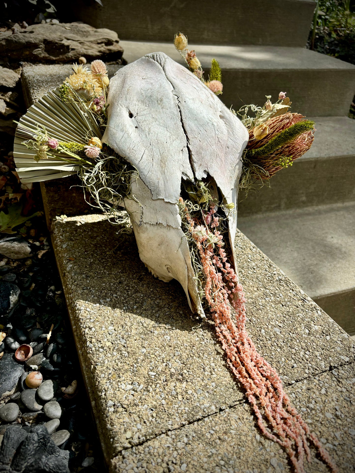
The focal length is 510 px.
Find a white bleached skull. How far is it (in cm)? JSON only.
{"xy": [170, 155], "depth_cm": 77.2}
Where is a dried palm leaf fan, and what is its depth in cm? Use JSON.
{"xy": [57, 130], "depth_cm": 85.9}
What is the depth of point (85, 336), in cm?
76.1
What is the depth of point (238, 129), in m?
0.832
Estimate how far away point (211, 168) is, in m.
0.785
